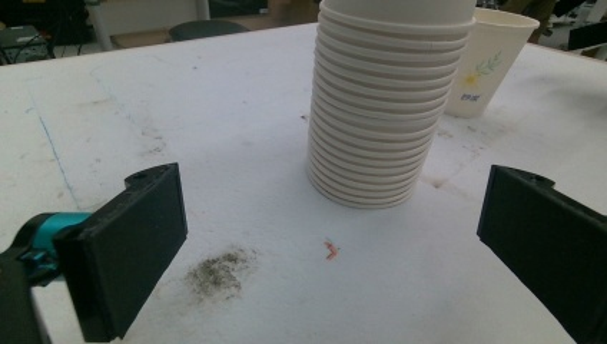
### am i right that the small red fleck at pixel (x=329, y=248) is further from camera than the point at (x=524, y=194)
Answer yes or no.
yes

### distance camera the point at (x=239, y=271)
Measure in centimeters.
The camera is 14.3 centimeters from the point at (x=239, y=271).

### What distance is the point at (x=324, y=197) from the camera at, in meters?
Roughly 0.188 meters.

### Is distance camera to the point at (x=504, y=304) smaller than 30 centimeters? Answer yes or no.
yes

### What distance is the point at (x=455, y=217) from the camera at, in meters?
Estimated at 0.182 meters.

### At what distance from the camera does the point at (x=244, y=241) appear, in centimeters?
I'd estimate 15.7 centimeters.

